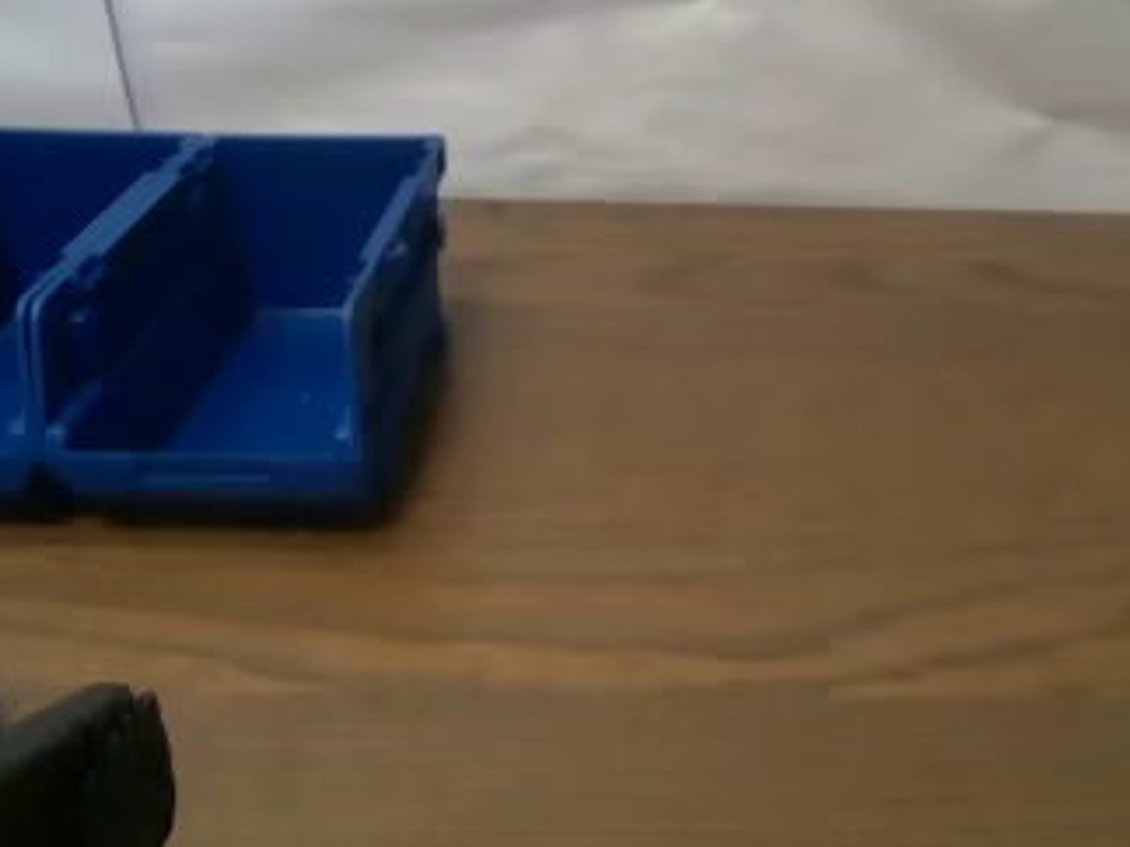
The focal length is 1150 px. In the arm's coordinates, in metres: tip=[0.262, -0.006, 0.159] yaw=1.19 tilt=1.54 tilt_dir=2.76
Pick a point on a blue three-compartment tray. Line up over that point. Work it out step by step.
Blue three-compartment tray: at (106, 320)
Spot straight below the gripper: below the image
Gap right in the image ≈ -0.198 m
Gap up in the image ≈ 0.248 m
Image right, in the arm's axes = (cos(yaw), sin(yaw)) = (cos(1.19), sin(1.19)) = (0.372, 0.928)
Image up, in the arm's axes = (-sin(yaw), cos(yaw)) = (-0.928, 0.372)
Move = gap right × image right + gap up × image up = -0.198 × (0.372, 0.928) + 0.248 × (-0.928, 0.372) = (-0.304, -0.091) m
Target = tip + move = (0.262, -0.006) + (-0.304, -0.091) = (-0.042, -0.097) m
Length of the move = √((-0.304)² + (-0.091)²) = 0.317 m
Lined up before the move (within 0.02 m)? 0.317 ≥ 0.02, so no
